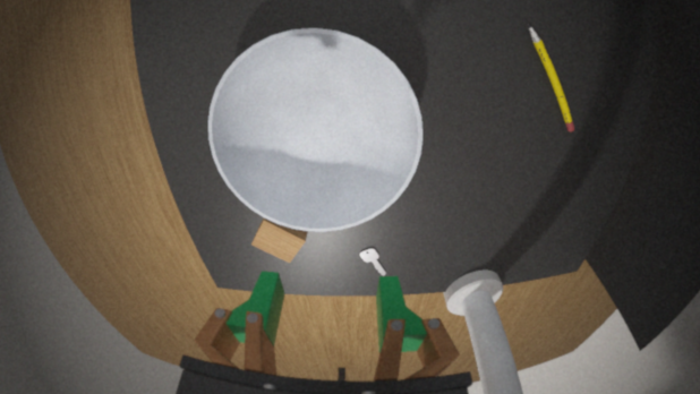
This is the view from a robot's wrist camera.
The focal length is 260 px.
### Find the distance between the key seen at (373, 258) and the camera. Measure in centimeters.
It's 30.7 centimeters away.

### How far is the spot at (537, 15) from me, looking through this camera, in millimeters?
Its depth is about 151 millimeters.

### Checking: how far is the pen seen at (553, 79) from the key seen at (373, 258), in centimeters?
I'd say 28.1 centimeters.

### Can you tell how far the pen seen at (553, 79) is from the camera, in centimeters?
17.7 centimeters, roughly.

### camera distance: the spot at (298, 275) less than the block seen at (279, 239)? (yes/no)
no

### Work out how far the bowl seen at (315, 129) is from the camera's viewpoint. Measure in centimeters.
Somewhere near 22.1 centimeters.

